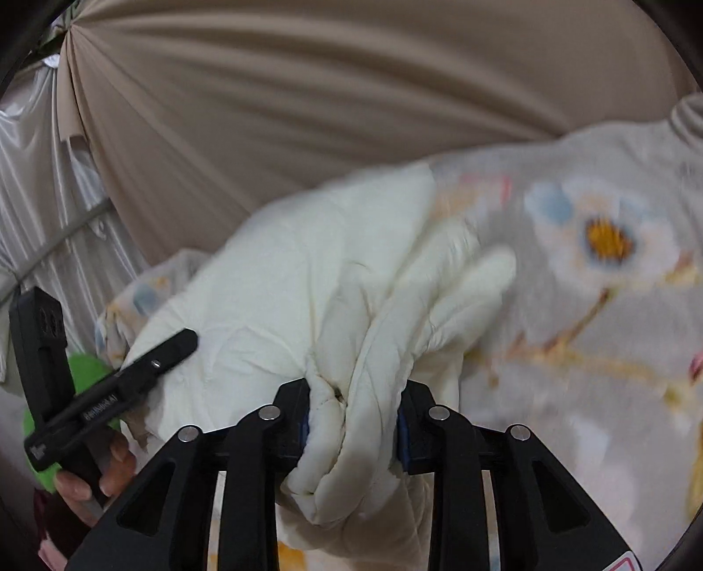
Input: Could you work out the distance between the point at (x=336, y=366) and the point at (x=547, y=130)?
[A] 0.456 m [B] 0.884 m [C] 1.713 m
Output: [A]
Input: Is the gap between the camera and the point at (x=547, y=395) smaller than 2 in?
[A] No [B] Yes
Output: [A]
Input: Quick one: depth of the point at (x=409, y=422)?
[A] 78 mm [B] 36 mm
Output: [A]
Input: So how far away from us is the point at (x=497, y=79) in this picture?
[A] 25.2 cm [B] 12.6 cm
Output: [A]
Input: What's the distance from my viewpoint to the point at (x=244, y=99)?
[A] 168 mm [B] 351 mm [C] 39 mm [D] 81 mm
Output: [B]
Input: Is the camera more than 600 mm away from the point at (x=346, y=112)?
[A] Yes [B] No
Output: [B]
